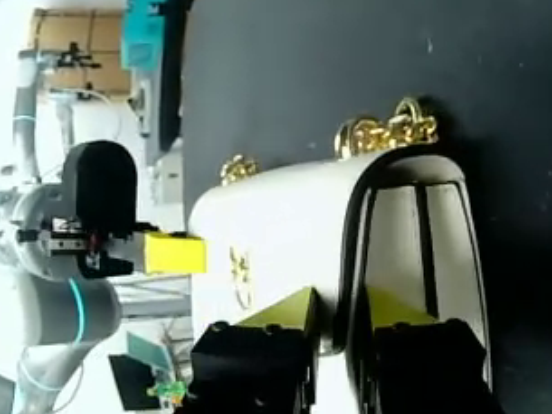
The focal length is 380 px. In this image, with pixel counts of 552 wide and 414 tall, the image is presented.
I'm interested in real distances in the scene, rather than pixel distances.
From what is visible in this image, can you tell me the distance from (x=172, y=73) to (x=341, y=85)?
126.9 centimetres

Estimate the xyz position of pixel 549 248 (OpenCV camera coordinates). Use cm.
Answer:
(8.1, 1.6, 9.4)

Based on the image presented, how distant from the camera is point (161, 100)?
1.306m

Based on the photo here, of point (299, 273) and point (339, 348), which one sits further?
point (299, 273)

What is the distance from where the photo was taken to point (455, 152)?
128 mm

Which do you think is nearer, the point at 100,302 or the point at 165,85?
the point at 100,302

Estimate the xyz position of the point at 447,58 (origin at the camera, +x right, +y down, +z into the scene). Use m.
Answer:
(0.064, -0.055, 0.126)

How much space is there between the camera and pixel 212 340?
0.263 ft

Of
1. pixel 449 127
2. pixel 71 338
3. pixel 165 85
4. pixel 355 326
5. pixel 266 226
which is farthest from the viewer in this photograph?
pixel 165 85

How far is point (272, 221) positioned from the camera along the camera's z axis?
155 millimetres

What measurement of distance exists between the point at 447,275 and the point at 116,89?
3.238m

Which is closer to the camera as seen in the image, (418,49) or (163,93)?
(418,49)

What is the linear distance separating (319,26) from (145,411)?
358.1 centimetres

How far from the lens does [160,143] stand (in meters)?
1.325

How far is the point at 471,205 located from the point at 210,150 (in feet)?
1.368

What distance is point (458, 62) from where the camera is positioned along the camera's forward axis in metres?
0.121

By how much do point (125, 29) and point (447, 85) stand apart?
1.416 m

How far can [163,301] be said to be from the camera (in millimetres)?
1901

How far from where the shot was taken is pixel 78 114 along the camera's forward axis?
259.9cm

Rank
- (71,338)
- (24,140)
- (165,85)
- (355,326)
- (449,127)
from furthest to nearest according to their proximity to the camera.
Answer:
(165,85) → (24,140) → (71,338) → (449,127) → (355,326)

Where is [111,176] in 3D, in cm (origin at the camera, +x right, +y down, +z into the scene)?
(-14.3, -2.2, 30.9)

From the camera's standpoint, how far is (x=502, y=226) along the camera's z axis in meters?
0.111

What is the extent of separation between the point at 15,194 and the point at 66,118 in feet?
6.489
